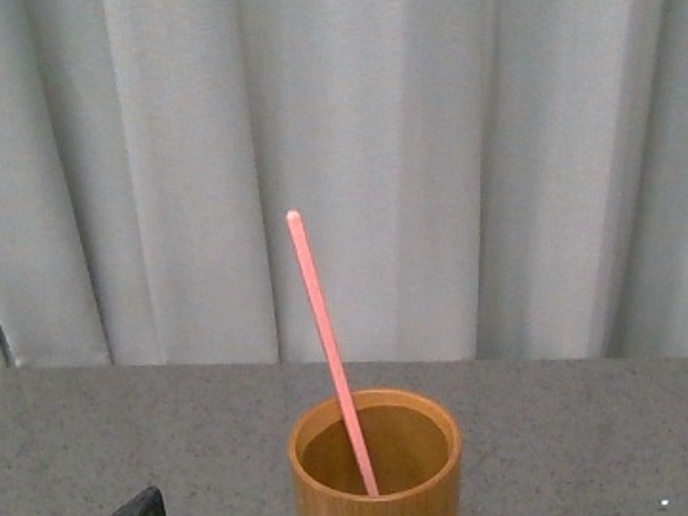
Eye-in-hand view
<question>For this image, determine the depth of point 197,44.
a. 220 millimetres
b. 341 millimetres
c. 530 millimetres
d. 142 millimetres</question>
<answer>c</answer>
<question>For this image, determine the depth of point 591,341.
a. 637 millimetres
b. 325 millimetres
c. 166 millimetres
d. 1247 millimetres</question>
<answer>a</answer>
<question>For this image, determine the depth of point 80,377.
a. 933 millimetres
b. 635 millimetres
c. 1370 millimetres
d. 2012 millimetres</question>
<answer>b</answer>
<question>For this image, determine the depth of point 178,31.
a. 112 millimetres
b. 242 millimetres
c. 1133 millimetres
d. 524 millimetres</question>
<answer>d</answer>
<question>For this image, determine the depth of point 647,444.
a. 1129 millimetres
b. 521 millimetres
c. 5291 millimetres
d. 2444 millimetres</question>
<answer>b</answer>
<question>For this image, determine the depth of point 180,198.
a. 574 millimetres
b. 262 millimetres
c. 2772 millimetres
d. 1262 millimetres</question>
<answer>a</answer>
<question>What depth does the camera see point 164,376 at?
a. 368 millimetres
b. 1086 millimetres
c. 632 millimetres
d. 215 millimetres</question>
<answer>c</answer>
